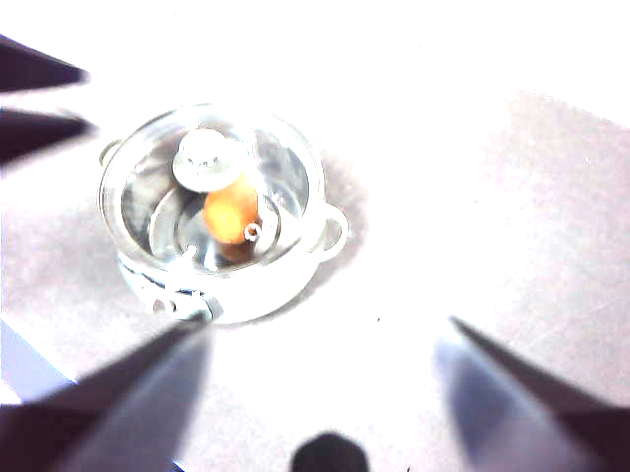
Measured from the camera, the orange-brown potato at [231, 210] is 19.8 inches away.
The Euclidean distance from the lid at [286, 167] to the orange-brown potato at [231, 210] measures 3.5 inches.
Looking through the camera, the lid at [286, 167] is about 21.3 inches away.
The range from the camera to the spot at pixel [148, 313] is 21.5 inches.
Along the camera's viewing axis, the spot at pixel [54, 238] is 23.5 inches out.
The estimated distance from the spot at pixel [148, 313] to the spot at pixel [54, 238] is 7.0 inches.
